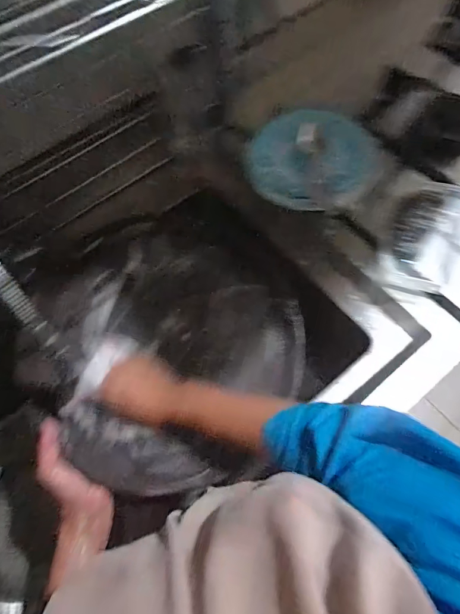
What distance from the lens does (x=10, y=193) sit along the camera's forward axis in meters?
0.565

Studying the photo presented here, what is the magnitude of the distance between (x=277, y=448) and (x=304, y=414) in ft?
0.140

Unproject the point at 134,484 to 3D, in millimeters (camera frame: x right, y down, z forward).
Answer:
(-114, 210, 475)

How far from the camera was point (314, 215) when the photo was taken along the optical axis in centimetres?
63.3

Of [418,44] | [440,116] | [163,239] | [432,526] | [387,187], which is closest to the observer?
[432,526]

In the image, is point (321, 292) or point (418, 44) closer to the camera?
point (321, 292)

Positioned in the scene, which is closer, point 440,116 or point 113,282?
point 113,282

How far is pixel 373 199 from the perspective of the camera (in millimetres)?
604

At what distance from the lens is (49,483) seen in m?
0.455

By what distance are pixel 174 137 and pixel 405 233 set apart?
417 millimetres

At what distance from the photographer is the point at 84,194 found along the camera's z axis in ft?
2.203

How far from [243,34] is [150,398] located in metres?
0.597

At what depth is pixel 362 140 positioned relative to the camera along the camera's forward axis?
67.3 centimetres

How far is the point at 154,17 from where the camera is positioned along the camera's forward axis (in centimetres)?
56.9

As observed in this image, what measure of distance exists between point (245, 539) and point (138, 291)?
352 millimetres

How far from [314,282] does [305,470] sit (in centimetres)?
33.1

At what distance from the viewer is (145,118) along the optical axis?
0.653 meters

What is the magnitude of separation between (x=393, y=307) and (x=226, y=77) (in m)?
0.473

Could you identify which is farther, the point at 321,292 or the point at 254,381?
the point at 321,292

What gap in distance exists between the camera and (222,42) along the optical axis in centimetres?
63.8

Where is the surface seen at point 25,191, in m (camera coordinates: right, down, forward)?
(-0.300, -0.170, 0.586)

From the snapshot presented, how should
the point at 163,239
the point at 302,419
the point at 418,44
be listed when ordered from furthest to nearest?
1. the point at 418,44
2. the point at 163,239
3. the point at 302,419

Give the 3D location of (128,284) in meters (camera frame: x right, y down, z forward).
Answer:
(-0.137, -0.030, 0.537)
